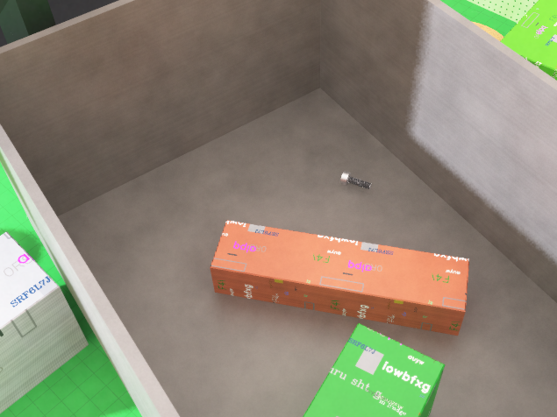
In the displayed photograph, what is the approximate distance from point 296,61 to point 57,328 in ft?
1.030

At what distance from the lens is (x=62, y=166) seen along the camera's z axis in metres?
0.566

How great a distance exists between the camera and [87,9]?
77.2 centimetres

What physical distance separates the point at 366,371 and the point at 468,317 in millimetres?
134

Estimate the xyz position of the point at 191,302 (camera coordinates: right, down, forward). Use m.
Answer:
(-0.066, 0.071, 0.539)

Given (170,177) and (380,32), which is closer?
(380,32)

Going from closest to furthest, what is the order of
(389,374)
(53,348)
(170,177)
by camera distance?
(389,374) → (53,348) → (170,177)

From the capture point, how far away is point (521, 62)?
446mm

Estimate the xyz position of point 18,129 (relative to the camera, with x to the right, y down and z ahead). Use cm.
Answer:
(-18.9, -5.8, 51.9)

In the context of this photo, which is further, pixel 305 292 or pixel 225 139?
pixel 225 139

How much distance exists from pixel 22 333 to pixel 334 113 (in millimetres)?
342

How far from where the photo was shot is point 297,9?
0.602 metres

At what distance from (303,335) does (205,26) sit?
0.249 metres

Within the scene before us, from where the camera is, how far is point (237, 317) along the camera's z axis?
1.738ft

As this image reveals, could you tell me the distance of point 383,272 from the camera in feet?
1.669

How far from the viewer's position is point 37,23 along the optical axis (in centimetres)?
68.5

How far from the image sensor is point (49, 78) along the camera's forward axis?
19.91 inches
